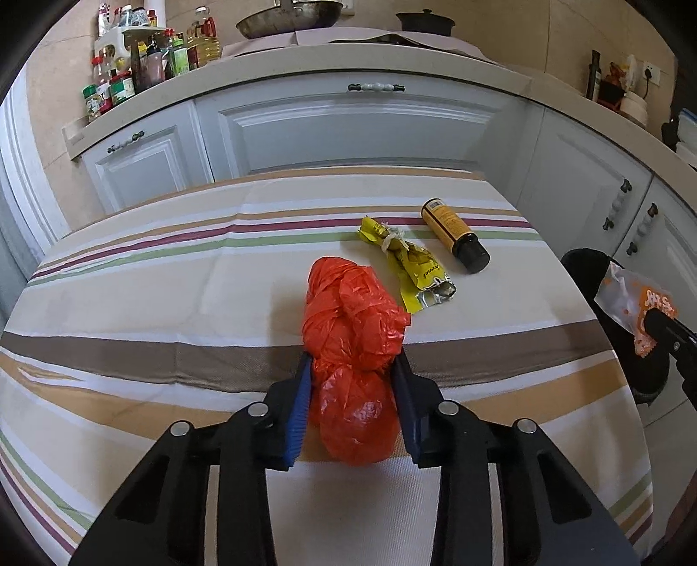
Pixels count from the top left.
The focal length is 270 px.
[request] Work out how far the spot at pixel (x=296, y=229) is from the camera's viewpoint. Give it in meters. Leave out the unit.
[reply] 0.214
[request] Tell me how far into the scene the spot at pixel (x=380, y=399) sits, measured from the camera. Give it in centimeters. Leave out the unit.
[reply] 9.9
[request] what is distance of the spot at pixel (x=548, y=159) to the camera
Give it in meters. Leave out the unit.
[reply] 0.463
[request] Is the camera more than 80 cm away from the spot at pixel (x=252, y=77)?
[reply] no
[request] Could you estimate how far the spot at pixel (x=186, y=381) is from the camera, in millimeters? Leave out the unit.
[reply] 124
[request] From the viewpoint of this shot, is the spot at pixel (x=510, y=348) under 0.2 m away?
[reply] yes
